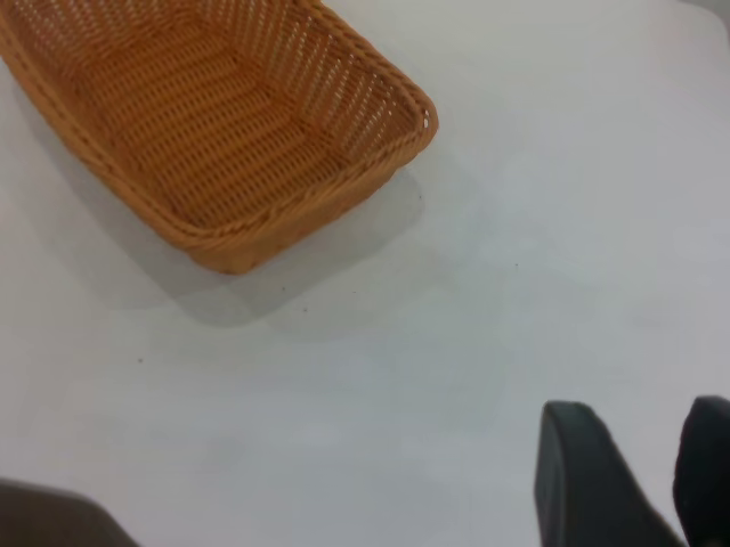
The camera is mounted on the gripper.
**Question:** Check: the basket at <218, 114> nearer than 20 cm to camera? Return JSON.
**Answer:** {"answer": false}

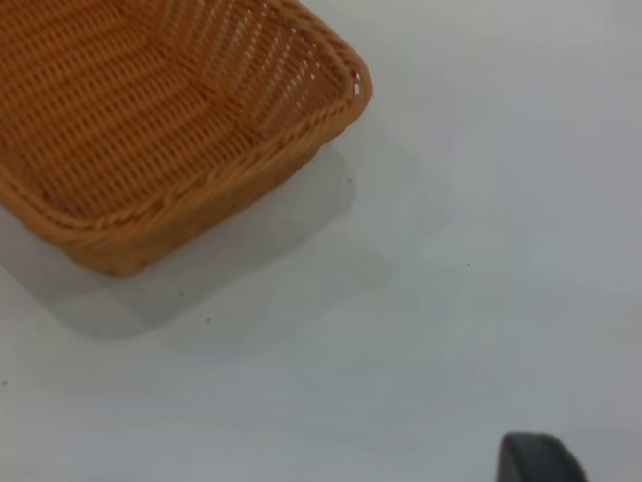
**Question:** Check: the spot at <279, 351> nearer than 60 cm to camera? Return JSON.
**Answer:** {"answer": true}

